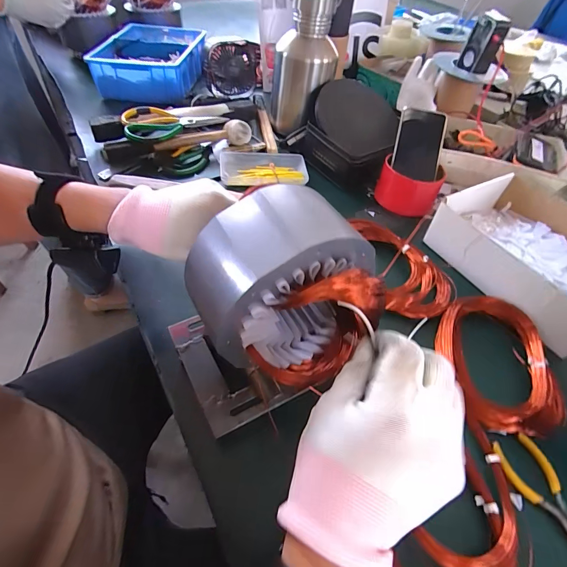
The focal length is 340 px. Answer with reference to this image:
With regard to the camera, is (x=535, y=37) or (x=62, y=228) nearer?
(x=62, y=228)

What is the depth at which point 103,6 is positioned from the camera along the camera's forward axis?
0.91 meters

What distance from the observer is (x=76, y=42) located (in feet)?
2.97

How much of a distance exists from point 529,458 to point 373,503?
0.27 metres

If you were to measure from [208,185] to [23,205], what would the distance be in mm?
180

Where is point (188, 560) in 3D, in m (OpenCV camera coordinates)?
(-0.108, 0.318, 0.388)

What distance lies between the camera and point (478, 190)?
527 mm

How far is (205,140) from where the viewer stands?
66.4 cm

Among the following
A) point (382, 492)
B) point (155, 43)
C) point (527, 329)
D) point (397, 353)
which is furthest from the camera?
point (155, 43)

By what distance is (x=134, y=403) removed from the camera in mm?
561

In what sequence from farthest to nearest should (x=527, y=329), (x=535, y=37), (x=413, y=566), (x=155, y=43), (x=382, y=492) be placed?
(x=535, y=37) → (x=155, y=43) → (x=527, y=329) → (x=413, y=566) → (x=382, y=492)

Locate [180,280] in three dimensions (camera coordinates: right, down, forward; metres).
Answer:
(-0.139, -0.005, 0.457)

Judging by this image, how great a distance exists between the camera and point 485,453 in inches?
13.12

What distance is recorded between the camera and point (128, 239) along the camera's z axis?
1.034 ft

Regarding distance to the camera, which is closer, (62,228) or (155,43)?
(62,228)

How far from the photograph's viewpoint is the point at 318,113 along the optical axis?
2.127ft

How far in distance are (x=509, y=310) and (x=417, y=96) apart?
2.012ft

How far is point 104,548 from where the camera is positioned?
0.34 m

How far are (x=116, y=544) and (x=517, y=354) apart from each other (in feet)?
1.61

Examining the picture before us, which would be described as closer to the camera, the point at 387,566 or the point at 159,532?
the point at 387,566

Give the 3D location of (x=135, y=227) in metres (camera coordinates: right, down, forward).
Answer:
(-0.136, -0.051, 0.312)

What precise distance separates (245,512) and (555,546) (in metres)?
0.28

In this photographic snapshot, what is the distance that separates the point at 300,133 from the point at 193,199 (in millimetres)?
434
